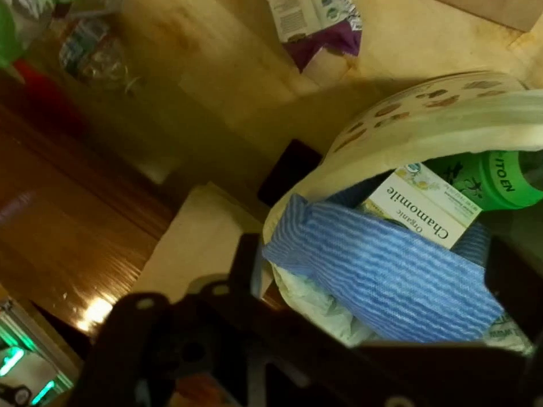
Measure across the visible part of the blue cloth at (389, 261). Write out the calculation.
True size: about 17.6 cm
Edge pixels: (286, 211), (501, 315)
Size in pixels = sqrt((501 - 286)^2 + (315 - 211)^2) = 239 px
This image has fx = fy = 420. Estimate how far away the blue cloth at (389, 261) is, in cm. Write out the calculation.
Distance = focal length * true size / size in pixels = 420 * 17.6 / 239 = 30.9 cm
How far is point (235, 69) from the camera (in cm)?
50.2
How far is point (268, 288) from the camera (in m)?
0.479
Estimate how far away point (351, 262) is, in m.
0.311
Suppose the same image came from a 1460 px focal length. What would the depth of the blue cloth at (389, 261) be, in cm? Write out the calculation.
Distance = focal length * true size / size in pixels = 1460 * 17.6 / 239 = 107.5 cm
